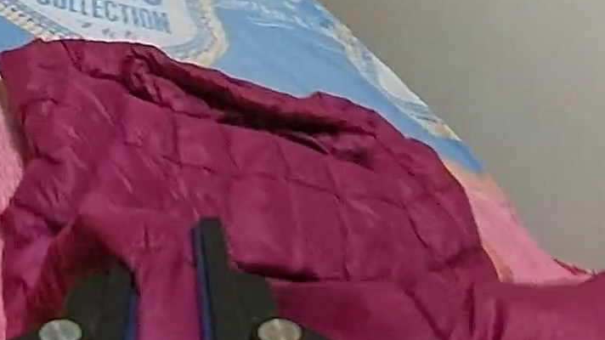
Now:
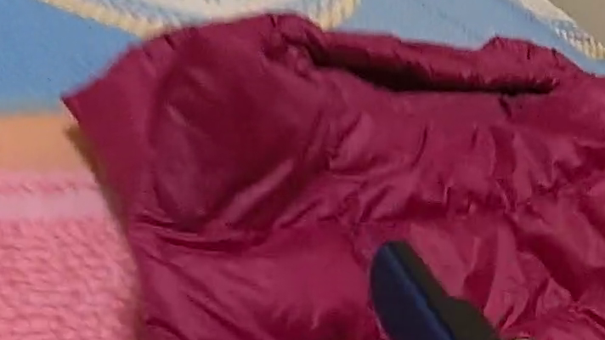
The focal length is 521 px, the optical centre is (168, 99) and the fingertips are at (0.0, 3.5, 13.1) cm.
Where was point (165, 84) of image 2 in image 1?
[51, 56]
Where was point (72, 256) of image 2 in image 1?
out of view
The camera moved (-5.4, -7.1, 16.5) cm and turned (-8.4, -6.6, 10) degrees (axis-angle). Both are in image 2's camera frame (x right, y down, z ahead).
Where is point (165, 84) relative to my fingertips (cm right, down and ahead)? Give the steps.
In image 1: (51, 56)
Lens distortion: small
Without the rotation = (51, 56) rotated by (8.4, 6.6, -10) degrees = (98, -4)
Parallax in y = -4 - 84 = -88 px
Pixels from centre = -4 - 99 = -103 px
Depth = (focal length · move down - pixels from centre · move ahead) / parallax = (521 · (-7.1) - (-103) · 16.5) / (-88) = (-3699.1 - (-1699.5)) / (-88) = -1999.6 / (-88) = 22.7 cm
Right of the camera = (x - centre x) · depth / focal length = (165 - 168) · 22.7 / 521 = -0.1 cm
Down from the camera = (y - centre y) · depth / focal length = (84 - 99) · 22.7 / 521 = -0.7 cm
Offset = (right, down, depth) - fingertips = (-0.1, -0.7, 22.7) - (0.0, 3.5, 13.1) = (-0.1, -4.2, 9.6) cm
Between the fingers? no
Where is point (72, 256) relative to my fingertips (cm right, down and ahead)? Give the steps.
In image 1: out of view, so can't triangulate
Depth ≈ 20.6 cm
Right of the camera ≈ -4.0 cm
Down from the camera ≈ 6.5 cm
Offset = (right, down, depth) - fingertips = (-4.0, 6.5, 20.6) - (0.0, 3.5, 13.1) = (-4.0, 3.0, 7.5) cm
Between the fingers? no
